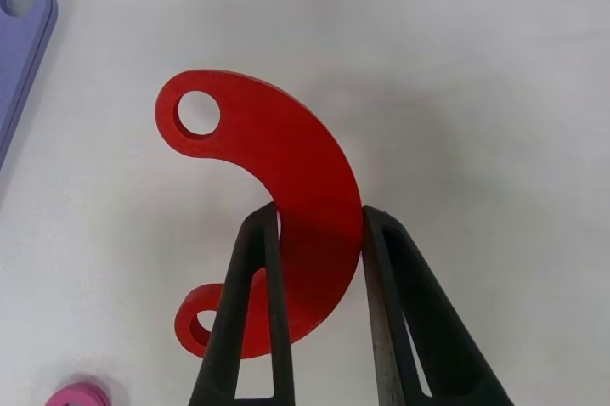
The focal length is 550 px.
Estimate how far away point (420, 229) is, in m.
0.169
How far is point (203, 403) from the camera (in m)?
0.080
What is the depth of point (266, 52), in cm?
16.9
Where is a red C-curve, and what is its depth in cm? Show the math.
Location: (288, 167)
Edge pixels: (205, 70), (345, 291)
Apparent size = √((345 - 205)² + (291 - 70)²) = 262 px
True size ≈ 5.9 cm
Depth = focal length · true size / apparent size = 550 · 5.9 / 262 = 12.4 cm
